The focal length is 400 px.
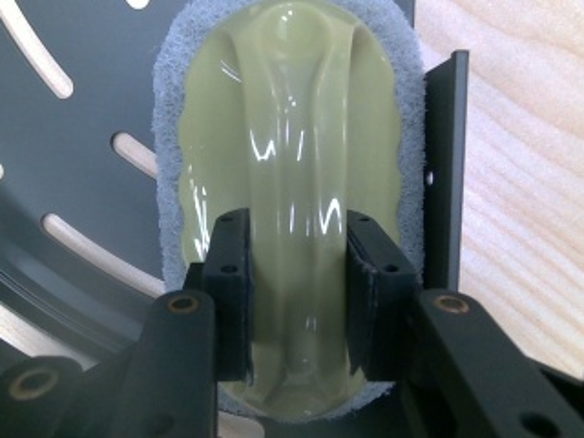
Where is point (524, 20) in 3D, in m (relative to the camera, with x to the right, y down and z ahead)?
(0.077, -0.066, 0.138)

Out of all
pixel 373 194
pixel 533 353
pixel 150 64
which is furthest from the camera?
pixel 533 353

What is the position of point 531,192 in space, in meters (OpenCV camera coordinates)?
(0.085, -0.009, 0.148)

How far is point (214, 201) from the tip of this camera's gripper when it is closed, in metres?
0.03

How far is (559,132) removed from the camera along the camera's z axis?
145mm

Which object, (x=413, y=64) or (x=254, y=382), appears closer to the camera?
(x=254, y=382)

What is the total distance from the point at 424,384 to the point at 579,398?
0.072 ft

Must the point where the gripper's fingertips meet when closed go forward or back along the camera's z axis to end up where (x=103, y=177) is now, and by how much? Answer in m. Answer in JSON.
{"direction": "forward", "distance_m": 0.024}

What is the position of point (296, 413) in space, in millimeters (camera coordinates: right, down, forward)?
(1, 43, 89)

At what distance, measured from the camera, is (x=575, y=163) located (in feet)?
0.48

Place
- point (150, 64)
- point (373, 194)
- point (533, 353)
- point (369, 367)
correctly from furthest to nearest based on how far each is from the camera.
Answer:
point (533, 353)
point (150, 64)
point (373, 194)
point (369, 367)

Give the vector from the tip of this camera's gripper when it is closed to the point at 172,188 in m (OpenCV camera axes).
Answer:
(-0.034, -0.015, 0.002)

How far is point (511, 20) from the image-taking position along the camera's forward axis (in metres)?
0.14

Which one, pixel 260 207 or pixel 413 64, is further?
pixel 413 64

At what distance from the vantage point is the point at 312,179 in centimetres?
8.5

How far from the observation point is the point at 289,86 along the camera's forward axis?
0.279 feet

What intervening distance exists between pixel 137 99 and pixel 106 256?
2.28 inches

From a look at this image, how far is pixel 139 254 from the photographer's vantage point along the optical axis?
0.14 metres

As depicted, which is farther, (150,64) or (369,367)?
(150,64)

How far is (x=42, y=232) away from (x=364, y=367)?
0.12 meters

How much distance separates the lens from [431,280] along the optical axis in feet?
0.33

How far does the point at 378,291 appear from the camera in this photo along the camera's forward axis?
0.07 m

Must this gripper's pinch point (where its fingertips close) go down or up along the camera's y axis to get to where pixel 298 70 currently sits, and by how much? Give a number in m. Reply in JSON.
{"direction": "up", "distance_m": 0.039}

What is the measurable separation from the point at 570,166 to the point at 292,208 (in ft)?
0.38

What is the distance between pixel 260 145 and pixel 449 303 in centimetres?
4.8

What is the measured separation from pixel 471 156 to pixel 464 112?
47 millimetres

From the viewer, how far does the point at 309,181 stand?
85 mm
